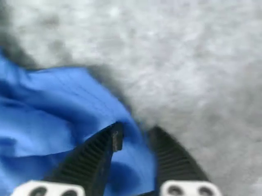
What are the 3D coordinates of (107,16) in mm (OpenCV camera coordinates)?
(-13, -39, 88)

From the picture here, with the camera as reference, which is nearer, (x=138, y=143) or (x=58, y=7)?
(x=58, y=7)

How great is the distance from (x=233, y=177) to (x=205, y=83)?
0.248ft

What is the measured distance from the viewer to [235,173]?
12.5 cm

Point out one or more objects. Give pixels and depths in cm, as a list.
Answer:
- blue fabric [49, 105]: 11.0 cm

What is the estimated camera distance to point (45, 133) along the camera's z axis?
10.8cm

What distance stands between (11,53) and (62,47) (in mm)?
30

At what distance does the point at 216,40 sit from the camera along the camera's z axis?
0.087 m

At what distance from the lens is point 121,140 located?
11.5 cm

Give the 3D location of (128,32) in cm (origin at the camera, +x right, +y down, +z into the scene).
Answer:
(-0.3, -3.2, 9.0)

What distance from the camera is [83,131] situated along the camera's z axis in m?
0.119

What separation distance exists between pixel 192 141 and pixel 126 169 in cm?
5.1

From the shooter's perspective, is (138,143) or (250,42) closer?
(250,42)

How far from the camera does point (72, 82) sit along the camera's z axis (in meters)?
0.103

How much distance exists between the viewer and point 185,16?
85 mm

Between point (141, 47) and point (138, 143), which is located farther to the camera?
point (138, 143)

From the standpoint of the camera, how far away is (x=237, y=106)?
101 millimetres
